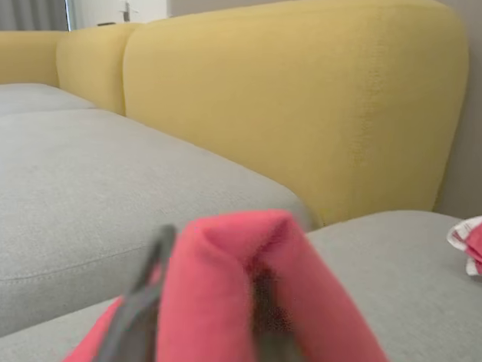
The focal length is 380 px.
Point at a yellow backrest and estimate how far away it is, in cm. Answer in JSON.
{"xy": [308, 87], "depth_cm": 67.0}
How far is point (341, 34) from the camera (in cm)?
61.0
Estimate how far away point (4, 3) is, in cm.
289.5
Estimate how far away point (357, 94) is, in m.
0.60
